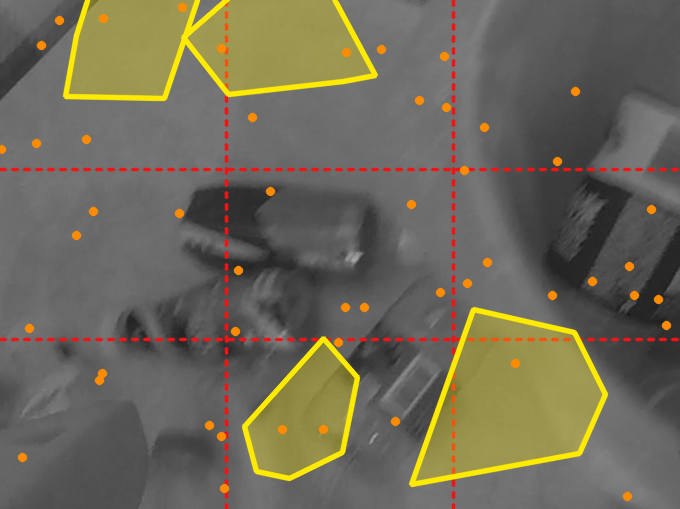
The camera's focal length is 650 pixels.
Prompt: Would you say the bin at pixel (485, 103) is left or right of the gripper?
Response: Right

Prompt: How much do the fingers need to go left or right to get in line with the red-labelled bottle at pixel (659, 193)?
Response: 11 centimeters right

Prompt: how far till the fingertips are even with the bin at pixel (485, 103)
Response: Roughly 14 centimeters

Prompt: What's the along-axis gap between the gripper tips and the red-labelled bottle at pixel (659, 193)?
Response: Roughly 18 centimeters

